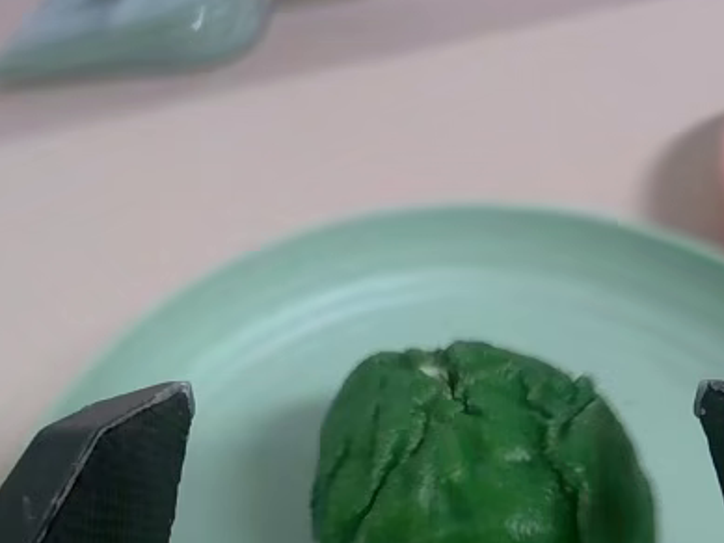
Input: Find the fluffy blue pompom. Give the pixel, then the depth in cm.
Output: I can't tell, because I don't see any fluffy blue pompom.
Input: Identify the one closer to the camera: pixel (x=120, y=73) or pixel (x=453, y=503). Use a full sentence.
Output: Out of pixel (x=120, y=73) and pixel (x=453, y=503), closest to the camera is pixel (x=453, y=503).
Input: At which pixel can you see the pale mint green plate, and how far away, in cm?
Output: (x=250, y=320), 19.5 centimetres
